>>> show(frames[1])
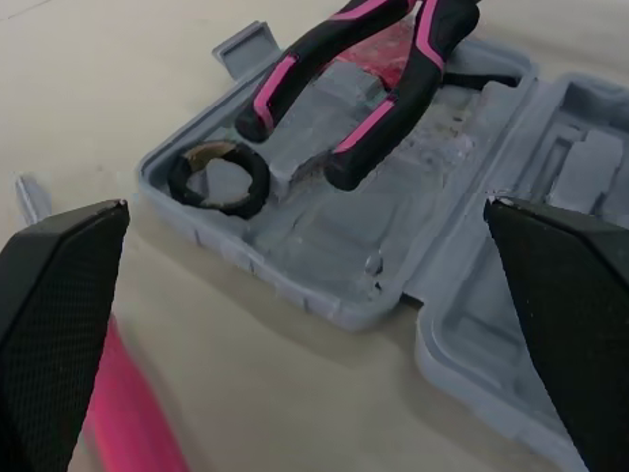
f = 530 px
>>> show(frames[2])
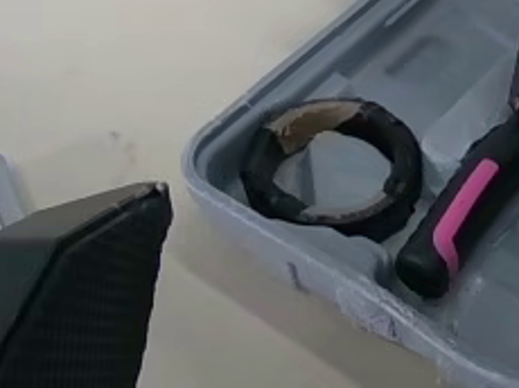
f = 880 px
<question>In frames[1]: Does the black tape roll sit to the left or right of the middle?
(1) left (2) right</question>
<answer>(1)</answer>
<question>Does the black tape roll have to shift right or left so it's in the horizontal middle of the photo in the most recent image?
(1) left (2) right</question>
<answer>(1)</answer>
